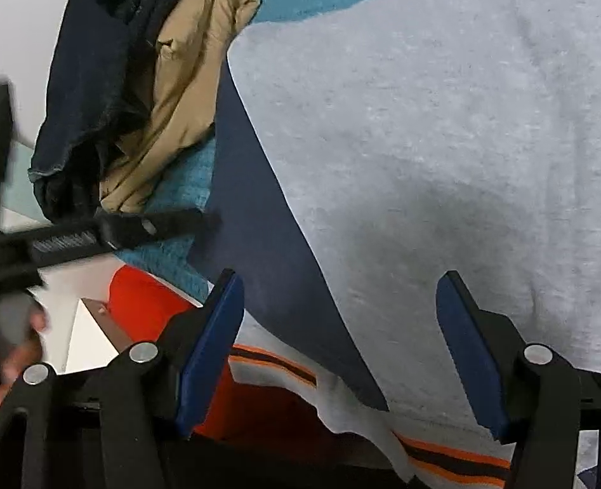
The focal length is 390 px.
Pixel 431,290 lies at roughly 0.168 meters from the camera.
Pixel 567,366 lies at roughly 0.067 meters from the camera.
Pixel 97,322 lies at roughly 0.544 meters from the camera.
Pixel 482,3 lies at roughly 0.177 meters from the camera.
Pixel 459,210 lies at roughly 0.171 meters from the camera.
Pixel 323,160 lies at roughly 0.219 meters from the camera.
